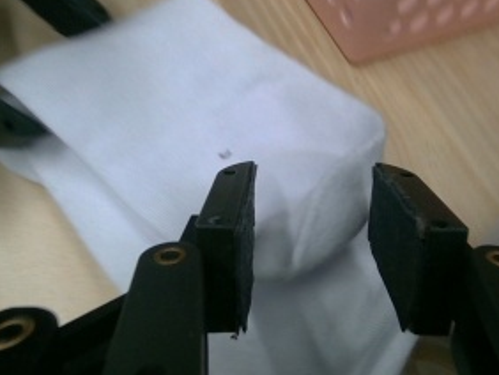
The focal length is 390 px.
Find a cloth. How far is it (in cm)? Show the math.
Pixel: (168, 96)
Edge pixels: (73, 40), (409, 351)
Size in the image = √((409 - 73)² + (351 - 40)²) = 458 px
Physical size ≈ 16.4 cm
Distance = focal length · physical size / size in the image = 390 · 16.4 / 458 = 14.0 cm
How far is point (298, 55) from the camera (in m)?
0.184
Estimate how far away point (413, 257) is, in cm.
7.3
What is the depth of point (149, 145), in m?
0.131
